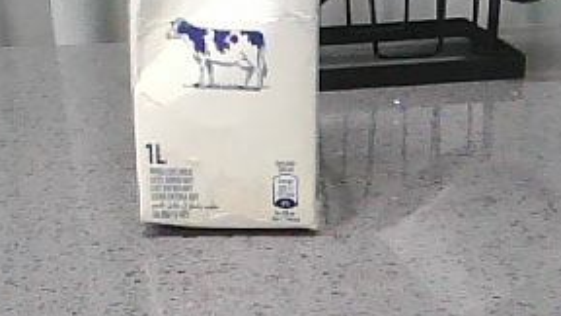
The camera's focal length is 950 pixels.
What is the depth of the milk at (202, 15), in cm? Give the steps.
True size ≈ 7.1 cm
Opposite edges: (129, 15), (318, 15)
Apparent size = 318 - 129 = 189 px
Distance = focal length × true size / apparent size = 950 × 7.1 / 189 = 35.7 cm
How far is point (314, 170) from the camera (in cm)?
38.1
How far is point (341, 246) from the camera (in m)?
0.38
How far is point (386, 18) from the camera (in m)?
0.74
